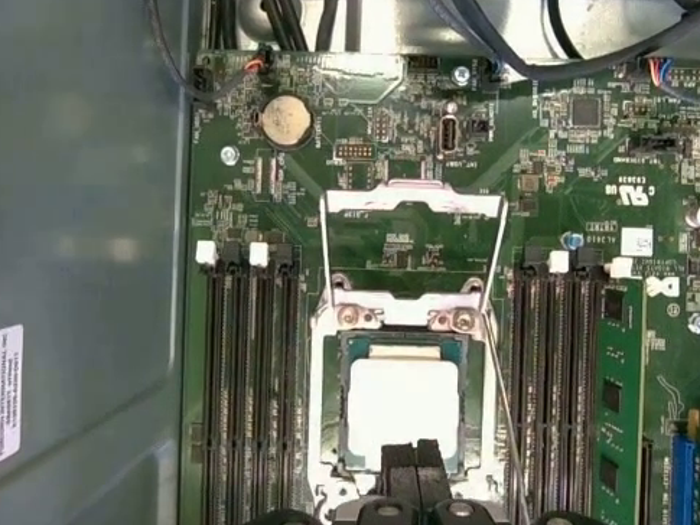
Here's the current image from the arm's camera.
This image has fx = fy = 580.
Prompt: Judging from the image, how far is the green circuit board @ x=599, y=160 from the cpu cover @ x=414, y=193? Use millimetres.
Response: 96 mm.

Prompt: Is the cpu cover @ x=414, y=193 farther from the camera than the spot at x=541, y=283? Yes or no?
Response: No.

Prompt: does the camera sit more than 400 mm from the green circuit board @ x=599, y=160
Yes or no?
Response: No.

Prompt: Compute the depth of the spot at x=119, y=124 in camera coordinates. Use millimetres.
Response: 182 mm.

